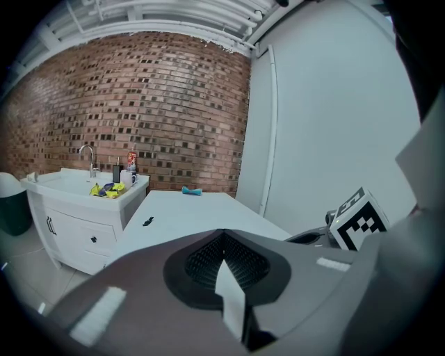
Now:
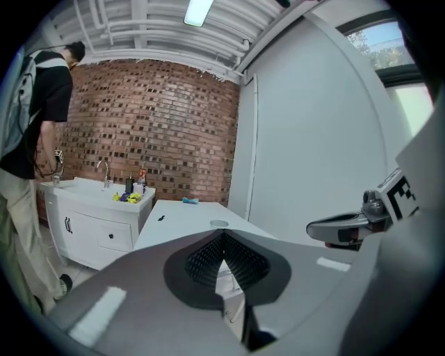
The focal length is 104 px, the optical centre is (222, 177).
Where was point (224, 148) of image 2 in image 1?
[234, 127]
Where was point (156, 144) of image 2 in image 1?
[149, 122]
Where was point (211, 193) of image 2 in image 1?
[217, 181]
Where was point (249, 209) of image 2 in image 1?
[266, 202]
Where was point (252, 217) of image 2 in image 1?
[269, 212]
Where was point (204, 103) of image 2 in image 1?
[209, 73]
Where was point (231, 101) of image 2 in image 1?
[241, 74]
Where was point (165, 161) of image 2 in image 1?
[161, 142]
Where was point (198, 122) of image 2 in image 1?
[202, 95]
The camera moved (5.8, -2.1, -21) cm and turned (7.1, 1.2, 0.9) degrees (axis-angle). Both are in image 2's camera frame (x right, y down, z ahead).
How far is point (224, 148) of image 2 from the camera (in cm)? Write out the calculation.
Same point in image 1: (234, 127)
Lens distortion: small
Corrected for the turn = (234, 127) rotated by (-7.1, -1.2, -0.9) degrees = (231, 142)
Parallax in x = 231 - 224 = 7 px, too small to triangulate
Depth by eye ~ 124.7 cm
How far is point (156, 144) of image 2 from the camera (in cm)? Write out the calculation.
Same point in image 1: (149, 122)
Lens distortion: too large to triangulate
Depth by eye ~ 94.1 cm
